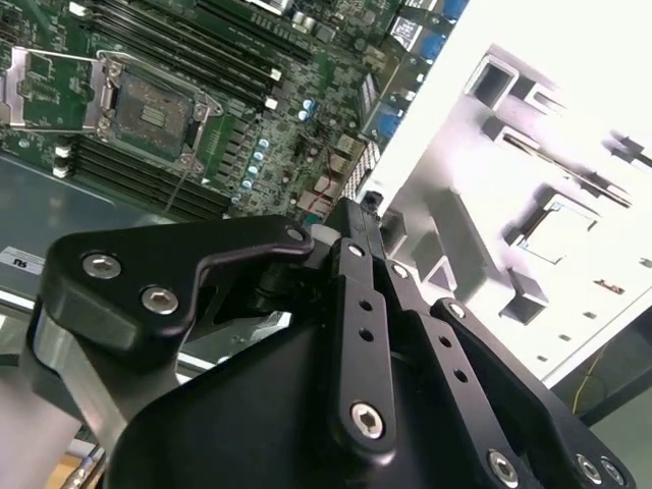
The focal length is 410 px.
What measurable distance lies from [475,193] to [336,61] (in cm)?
17.2

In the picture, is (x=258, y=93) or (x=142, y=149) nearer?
(x=258, y=93)

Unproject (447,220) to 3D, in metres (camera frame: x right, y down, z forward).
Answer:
(0.107, -0.018, 0.350)

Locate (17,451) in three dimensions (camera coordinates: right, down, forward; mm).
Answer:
(-287, 197, 374)

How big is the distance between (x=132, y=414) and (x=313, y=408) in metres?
0.03

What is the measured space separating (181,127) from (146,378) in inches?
11.94

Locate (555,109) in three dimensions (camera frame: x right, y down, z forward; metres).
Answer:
(0.189, -0.108, 0.327)

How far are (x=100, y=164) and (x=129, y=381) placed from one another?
34.6cm

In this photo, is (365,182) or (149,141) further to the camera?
(149,141)

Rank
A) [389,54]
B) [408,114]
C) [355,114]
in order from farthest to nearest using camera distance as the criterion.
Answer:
[355,114] → [389,54] → [408,114]

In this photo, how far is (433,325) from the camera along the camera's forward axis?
0.10 meters

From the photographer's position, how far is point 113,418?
0.206 ft

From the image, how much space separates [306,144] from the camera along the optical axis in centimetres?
34.0

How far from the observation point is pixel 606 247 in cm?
40.3

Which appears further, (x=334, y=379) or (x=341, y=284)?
(x=341, y=284)

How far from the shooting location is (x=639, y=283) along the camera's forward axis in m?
0.42

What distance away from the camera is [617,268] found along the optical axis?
0.42m

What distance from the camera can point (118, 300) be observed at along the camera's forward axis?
2.67 inches

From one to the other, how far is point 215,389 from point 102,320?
0.02 meters

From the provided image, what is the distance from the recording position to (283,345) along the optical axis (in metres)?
0.08

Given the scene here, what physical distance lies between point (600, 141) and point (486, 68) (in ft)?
0.42

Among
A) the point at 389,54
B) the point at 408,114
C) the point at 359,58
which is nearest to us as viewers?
the point at 408,114

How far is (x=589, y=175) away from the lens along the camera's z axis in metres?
0.36
